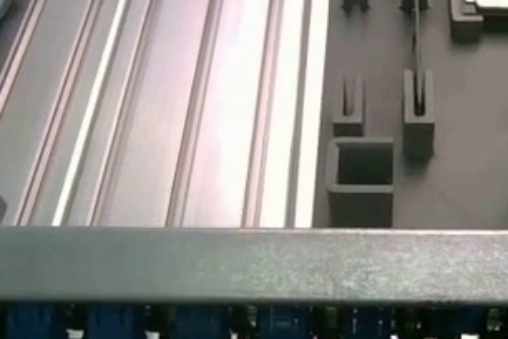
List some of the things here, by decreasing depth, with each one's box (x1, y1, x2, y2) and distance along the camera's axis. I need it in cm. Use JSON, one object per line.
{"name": "gray rectangular block", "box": [332, 75, 365, 138], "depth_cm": 34.2}
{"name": "gray rectangular block", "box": [403, 70, 435, 161], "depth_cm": 32.8}
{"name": "gray rectangular block", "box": [325, 138, 395, 228], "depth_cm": 31.2}

